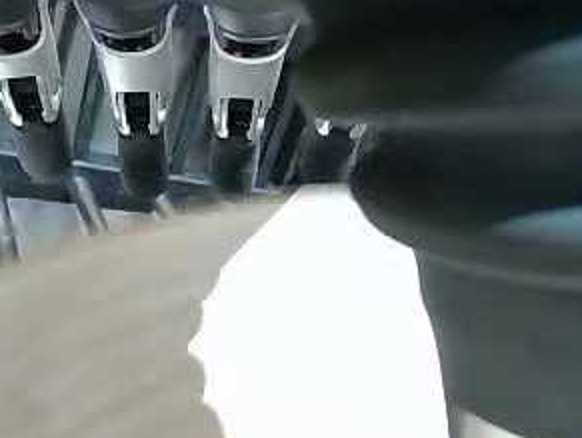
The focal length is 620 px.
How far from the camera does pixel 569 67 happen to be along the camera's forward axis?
0.052 metres

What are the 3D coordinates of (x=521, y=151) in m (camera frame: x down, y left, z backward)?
(-0.005, -0.018, -0.056)

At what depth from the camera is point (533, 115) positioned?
0.054 metres

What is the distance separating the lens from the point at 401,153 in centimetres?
6.3

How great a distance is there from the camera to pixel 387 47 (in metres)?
0.059

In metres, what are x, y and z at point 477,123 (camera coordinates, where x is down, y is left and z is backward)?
(-0.007, -0.015, -0.057)

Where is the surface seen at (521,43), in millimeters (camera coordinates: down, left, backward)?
(-13, -16, -53)

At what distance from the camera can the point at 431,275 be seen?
0.217ft

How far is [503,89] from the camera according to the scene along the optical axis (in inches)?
2.12

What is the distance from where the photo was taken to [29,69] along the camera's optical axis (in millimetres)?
134

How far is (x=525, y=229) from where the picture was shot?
0.055m

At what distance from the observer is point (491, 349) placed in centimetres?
6.4
